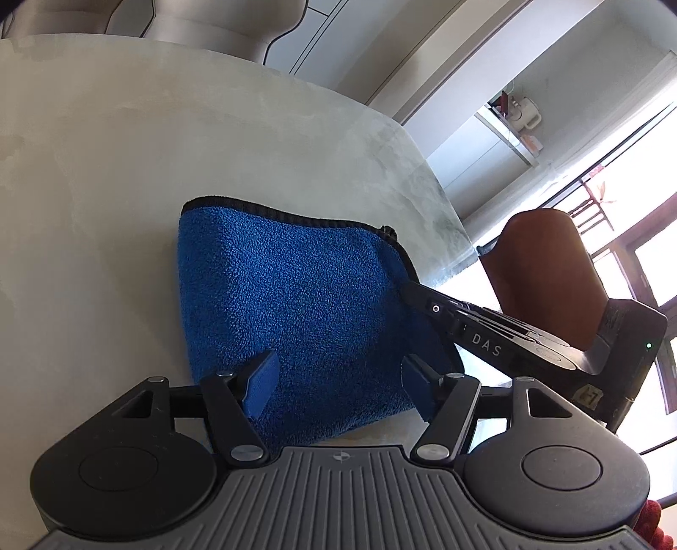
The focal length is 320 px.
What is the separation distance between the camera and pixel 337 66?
1037 mm

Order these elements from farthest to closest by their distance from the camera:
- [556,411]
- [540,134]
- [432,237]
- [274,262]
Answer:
1. [540,134]
2. [432,237]
3. [274,262]
4. [556,411]

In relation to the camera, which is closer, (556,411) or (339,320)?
(556,411)

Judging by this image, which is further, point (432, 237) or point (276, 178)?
point (432, 237)

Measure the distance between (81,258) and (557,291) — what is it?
0.874 m

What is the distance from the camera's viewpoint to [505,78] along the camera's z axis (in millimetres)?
921

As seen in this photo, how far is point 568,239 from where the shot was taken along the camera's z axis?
65.5 centimetres

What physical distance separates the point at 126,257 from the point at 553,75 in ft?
8.290

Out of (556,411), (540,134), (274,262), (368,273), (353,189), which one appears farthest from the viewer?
(540,134)

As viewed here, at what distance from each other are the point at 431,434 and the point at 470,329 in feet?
0.398

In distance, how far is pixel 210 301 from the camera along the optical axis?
14.4 cm

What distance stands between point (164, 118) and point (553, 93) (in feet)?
7.784

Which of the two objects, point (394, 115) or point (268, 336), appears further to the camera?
point (394, 115)

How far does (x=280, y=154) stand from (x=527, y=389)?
0.900 ft

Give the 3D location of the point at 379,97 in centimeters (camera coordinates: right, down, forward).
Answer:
(17.3, -82.0, 119.9)

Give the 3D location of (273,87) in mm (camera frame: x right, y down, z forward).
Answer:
(-85, -252, 338)

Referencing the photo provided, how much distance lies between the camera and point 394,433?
19.6cm

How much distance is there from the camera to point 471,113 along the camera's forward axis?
109.0 centimetres

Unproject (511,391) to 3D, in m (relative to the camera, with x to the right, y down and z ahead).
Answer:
(0.051, 0.031, 0.081)

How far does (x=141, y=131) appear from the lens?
0.637ft

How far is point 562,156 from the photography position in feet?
5.053

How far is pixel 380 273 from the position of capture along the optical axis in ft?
0.778

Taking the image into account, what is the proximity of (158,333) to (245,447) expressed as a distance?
0.367ft
